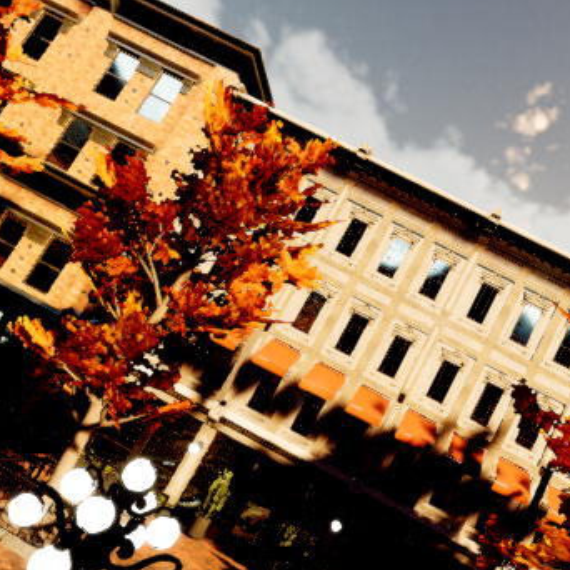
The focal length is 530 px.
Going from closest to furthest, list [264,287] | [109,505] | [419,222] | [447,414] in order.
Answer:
[109,505] < [264,287] < [447,414] < [419,222]

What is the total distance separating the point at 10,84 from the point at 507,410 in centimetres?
1710

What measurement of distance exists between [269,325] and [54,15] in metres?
13.9

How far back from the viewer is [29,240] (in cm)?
1975

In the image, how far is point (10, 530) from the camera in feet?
35.6

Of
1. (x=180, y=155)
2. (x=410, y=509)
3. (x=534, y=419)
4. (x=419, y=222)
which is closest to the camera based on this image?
(x=534, y=419)

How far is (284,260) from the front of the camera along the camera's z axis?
12.8m

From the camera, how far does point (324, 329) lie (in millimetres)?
17597

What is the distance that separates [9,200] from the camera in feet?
65.7

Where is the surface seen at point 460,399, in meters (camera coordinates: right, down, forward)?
(5.68, 3.68, 16.23)

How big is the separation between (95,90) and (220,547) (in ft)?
53.7

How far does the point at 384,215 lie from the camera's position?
1853 centimetres

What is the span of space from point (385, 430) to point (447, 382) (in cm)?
260

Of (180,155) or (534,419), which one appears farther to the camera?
(180,155)

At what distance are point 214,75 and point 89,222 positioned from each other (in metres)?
11.4

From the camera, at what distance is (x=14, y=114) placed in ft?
69.5

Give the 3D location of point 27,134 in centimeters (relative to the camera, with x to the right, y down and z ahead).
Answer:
(-852, -491, 2074)

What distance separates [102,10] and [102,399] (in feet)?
53.1

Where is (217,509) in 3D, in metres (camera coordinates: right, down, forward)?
(-1.99, 6.77, 15.76)

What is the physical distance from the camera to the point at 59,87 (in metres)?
21.1

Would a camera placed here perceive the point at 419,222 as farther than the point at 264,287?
Yes

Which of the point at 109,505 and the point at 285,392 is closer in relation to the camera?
the point at 109,505

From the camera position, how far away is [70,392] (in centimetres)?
1283
